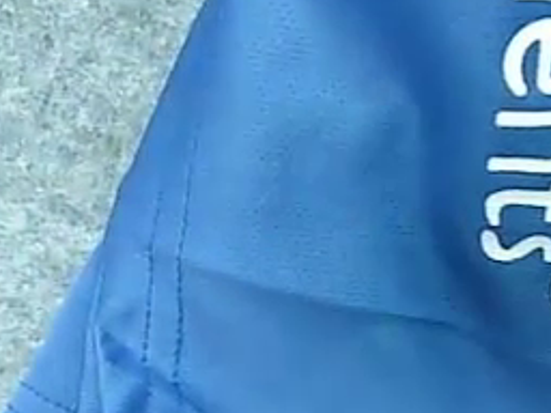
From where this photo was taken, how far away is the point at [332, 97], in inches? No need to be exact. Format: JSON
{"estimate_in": 7}
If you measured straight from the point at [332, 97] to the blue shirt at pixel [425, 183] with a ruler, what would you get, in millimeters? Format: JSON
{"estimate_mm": 23}
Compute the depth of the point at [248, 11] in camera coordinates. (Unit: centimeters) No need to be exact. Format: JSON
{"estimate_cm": 18}
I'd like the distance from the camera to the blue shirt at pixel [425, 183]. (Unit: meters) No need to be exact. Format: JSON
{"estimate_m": 0.18}
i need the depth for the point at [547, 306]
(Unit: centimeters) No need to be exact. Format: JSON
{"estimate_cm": 18}
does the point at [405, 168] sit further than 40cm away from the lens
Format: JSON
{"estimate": false}
